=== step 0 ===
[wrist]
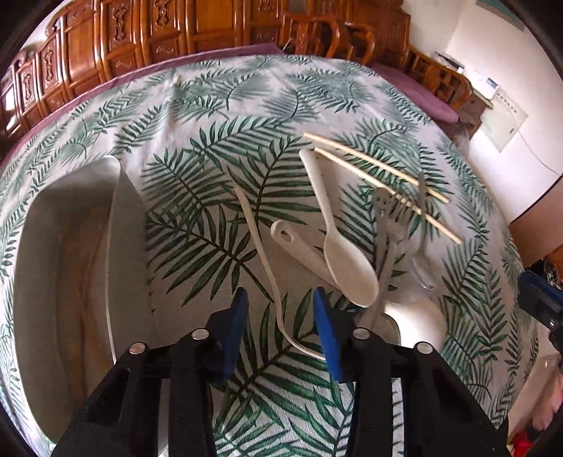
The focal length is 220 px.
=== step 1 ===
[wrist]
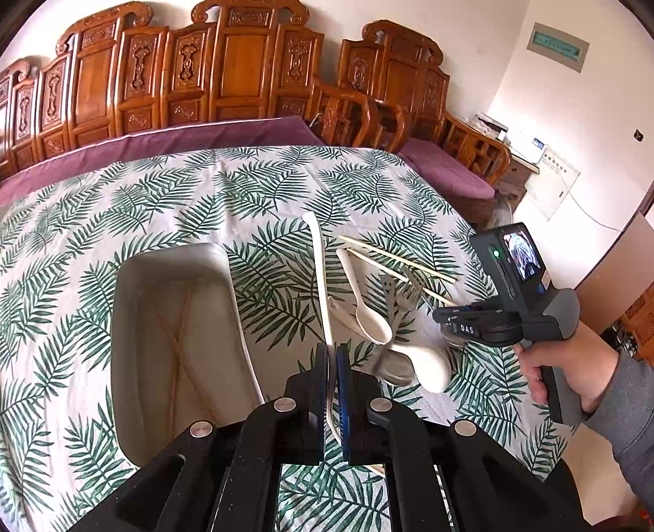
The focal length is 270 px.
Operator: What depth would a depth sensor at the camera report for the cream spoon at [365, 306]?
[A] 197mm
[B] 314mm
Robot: [B] 314mm
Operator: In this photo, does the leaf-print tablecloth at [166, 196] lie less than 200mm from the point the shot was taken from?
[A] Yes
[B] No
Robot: [B] No
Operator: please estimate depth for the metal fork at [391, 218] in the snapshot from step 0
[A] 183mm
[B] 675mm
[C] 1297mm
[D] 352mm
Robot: [A] 183mm
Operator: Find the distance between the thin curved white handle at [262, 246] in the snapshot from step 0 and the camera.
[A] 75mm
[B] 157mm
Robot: [B] 157mm
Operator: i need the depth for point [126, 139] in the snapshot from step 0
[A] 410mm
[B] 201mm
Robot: [B] 201mm
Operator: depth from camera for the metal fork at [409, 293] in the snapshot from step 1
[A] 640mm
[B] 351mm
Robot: [B] 351mm
